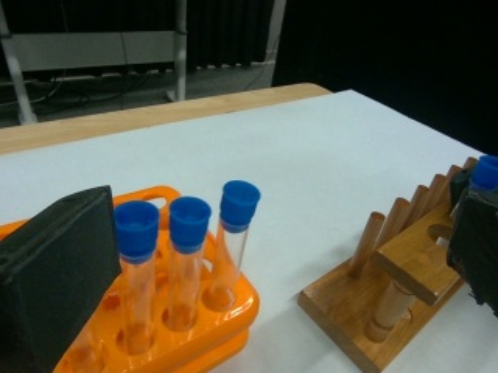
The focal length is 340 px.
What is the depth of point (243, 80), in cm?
241.6
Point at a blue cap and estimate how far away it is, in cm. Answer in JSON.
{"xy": [137, 213], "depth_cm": 12.0}
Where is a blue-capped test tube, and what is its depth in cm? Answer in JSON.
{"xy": [189, 209], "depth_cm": 13.2}
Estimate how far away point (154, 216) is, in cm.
12.0
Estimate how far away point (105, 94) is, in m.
1.919
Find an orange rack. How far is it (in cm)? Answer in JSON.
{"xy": [192, 350], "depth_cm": 16.3}
